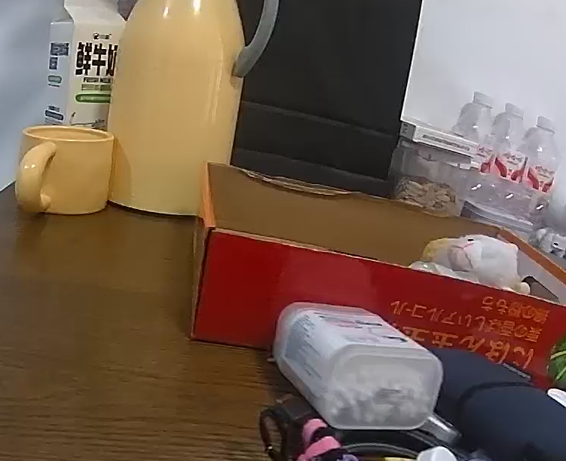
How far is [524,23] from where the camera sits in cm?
83.5

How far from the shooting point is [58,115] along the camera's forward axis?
0.621 meters

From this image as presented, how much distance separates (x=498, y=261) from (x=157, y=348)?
0.268 m

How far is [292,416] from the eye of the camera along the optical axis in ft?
0.836

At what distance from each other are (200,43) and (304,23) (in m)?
0.206

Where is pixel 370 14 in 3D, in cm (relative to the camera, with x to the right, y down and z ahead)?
(12.3, -28.3, 69.8)

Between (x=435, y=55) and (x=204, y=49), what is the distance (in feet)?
1.434

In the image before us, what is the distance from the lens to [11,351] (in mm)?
278

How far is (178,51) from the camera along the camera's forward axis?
1.774 feet

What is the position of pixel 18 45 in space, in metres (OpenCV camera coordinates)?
(-0.372, -0.291, 0.743)

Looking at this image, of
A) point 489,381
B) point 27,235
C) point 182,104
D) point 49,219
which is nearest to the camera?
point 489,381

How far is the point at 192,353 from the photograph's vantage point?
324 millimetres

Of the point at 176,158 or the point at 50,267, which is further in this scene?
the point at 176,158

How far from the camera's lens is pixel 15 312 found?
1.054 ft

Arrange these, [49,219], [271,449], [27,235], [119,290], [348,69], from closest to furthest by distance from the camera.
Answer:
[271,449] < [119,290] < [27,235] < [49,219] < [348,69]

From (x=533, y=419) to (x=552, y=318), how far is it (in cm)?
14.3

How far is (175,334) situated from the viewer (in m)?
0.340

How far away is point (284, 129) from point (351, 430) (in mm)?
522

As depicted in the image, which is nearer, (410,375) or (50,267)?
(410,375)

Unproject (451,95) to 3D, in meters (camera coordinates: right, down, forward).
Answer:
(0.272, -0.220, 0.856)

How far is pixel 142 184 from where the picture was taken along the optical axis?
0.569m

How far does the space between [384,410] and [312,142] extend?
51.7 cm
